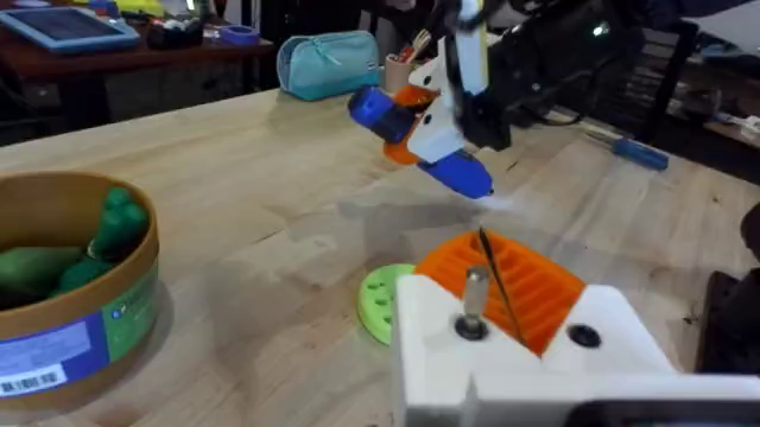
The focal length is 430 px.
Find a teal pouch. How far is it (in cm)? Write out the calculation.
Location: (329, 63)
Edge pixels: (326, 34), (332, 96)
Size in the image = sqrt((332 - 326)^2 + (96 - 34)^2) = 62 px
Real size ≈ 11.0 cm
Distance = focal length * real size / size in the image = 430 * 11.0 / 62 = 76.3 cm
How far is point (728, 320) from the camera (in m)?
0.42
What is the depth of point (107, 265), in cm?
29.9
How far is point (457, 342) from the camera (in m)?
0.10
